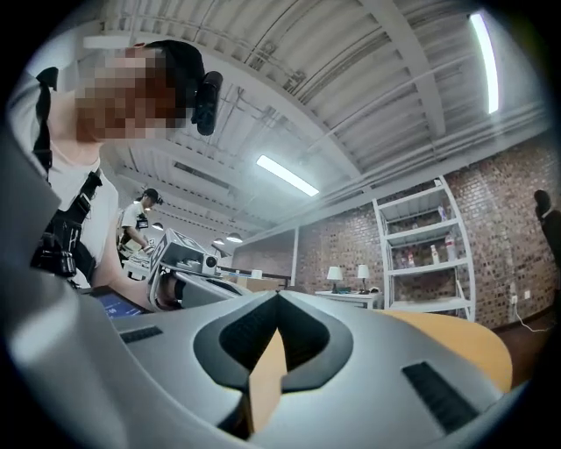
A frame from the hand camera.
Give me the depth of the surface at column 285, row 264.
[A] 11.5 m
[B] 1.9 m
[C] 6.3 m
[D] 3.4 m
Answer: [D] 3.4 m
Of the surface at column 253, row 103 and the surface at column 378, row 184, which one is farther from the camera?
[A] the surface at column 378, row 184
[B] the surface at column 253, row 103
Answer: [A] the surface at column 378, row 184
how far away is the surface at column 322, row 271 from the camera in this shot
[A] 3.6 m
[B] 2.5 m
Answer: [B] 2.5 m
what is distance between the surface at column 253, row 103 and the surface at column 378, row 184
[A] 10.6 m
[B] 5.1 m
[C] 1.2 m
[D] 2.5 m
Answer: [D] 2.5 m
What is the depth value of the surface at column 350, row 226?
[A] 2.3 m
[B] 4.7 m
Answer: [A] 2.3 m
